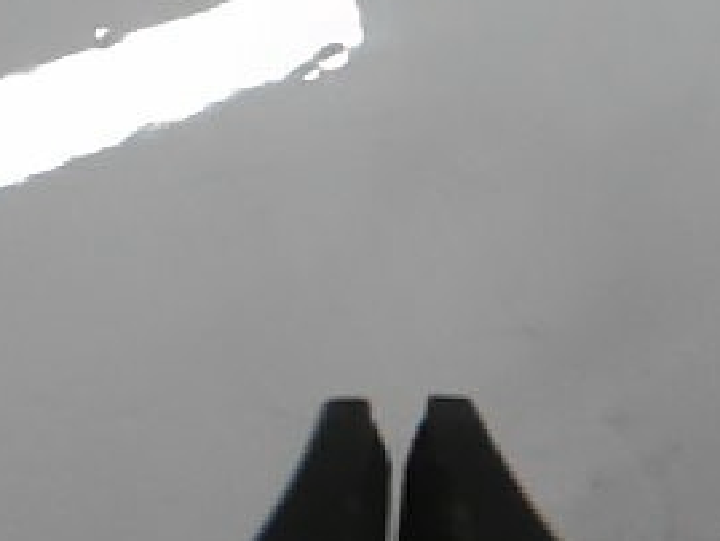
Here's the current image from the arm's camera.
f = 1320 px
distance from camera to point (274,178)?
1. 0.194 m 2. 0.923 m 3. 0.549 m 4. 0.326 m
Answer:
4.
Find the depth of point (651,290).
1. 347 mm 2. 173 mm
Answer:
1.
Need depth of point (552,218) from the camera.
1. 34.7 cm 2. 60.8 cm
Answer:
1.
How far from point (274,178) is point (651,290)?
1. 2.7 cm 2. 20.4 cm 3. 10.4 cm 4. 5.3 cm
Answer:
3.
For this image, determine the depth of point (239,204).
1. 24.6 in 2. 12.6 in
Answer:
2.
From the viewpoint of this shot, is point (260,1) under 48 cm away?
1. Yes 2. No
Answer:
1.
